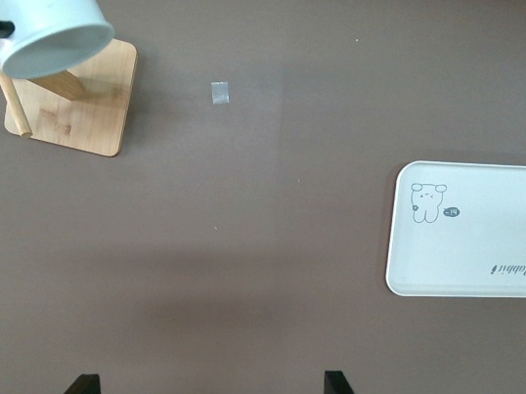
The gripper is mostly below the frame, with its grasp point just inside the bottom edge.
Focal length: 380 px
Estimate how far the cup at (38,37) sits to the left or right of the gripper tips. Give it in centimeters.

Left by 13.2 centimeters.

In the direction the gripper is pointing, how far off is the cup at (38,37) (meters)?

Roughly 0.120 meters.

